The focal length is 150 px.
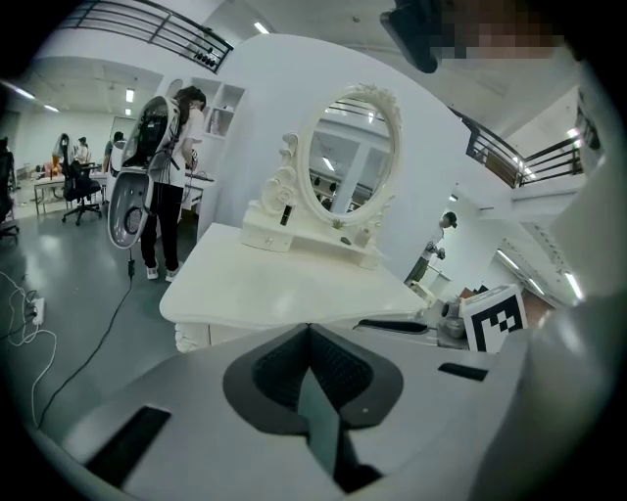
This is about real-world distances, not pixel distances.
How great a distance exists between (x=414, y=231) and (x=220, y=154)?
2006 millimetres

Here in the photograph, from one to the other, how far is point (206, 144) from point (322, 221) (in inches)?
70.84

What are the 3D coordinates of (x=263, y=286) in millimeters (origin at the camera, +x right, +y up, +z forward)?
(-115, -85, 336)

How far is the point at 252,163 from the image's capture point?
1.324 meters

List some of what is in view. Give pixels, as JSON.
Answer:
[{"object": "person", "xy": [172, 185]}, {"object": "tall fan-like stand", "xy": [131, 196]}]

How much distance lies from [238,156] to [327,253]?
4.873ft

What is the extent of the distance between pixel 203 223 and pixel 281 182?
135.8 cm

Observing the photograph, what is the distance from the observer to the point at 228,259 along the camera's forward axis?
36.9 cm

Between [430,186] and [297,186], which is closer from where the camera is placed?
[297,186]

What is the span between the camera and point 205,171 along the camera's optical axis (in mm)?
1448

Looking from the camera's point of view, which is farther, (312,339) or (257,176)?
(257,176)

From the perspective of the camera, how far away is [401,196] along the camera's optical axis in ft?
2.662

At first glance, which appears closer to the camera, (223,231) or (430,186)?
(223,231)

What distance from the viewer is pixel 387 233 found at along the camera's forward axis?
87.6 centimetres

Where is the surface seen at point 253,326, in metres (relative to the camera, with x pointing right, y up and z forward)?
(-0.103, -0.135, 0.236)

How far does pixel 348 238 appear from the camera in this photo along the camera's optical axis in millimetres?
700

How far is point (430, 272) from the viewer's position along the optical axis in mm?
2668

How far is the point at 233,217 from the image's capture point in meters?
1.578
